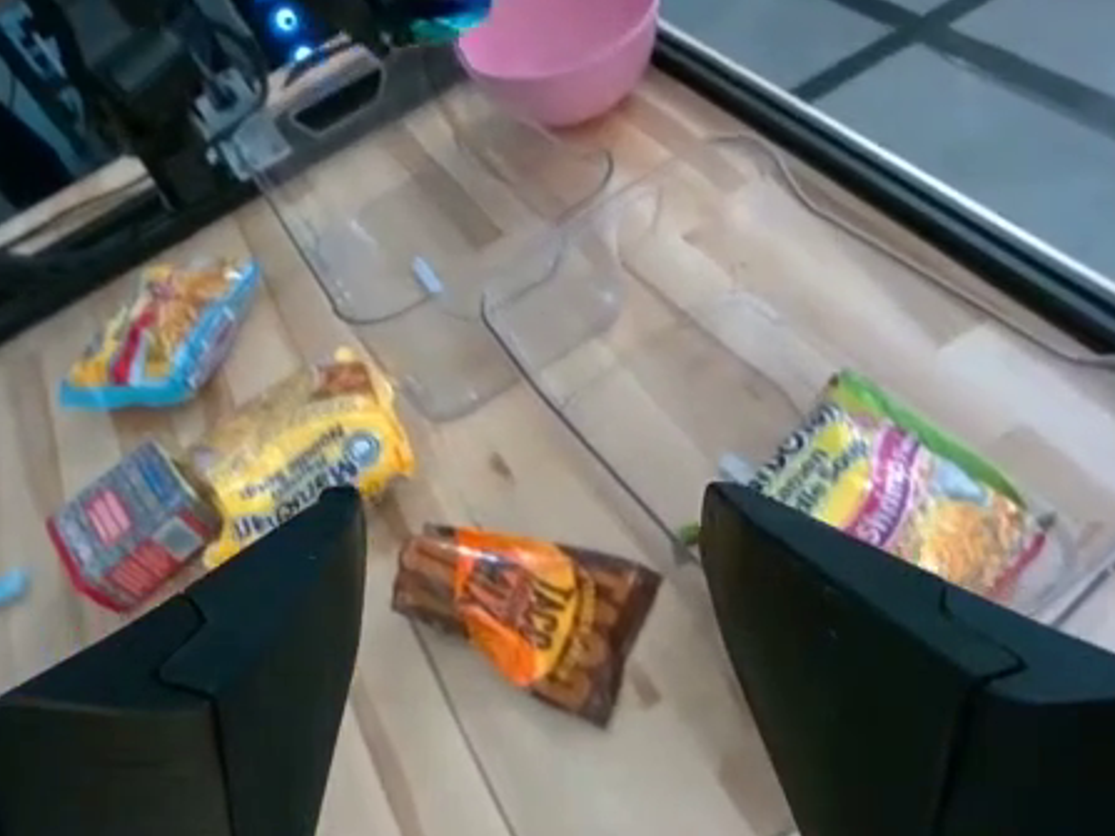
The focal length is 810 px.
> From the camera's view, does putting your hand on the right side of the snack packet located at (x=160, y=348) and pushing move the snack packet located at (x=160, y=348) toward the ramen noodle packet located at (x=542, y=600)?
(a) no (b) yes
(a)
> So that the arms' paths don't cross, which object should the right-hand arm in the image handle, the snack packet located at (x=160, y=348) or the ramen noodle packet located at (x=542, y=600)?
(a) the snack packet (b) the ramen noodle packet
(b)
